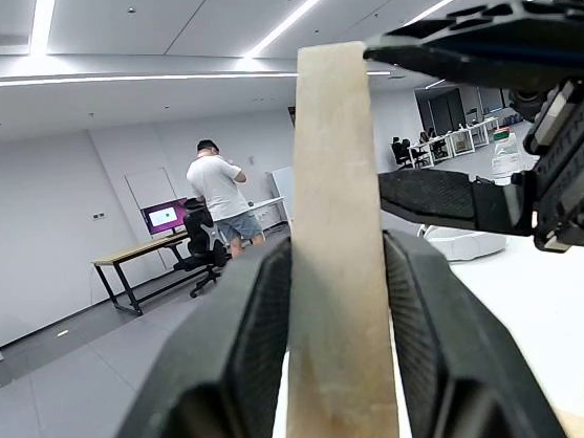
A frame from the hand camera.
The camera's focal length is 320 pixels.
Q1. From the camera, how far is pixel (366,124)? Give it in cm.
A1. Around 10.4 cm

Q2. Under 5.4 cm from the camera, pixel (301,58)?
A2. No

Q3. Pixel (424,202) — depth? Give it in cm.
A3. Around 14.9 cm

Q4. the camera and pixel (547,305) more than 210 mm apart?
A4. Yes

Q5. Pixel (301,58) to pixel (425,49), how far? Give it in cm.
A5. Around 4.3 cm

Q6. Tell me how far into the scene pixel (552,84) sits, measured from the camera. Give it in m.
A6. Around 0.099 m

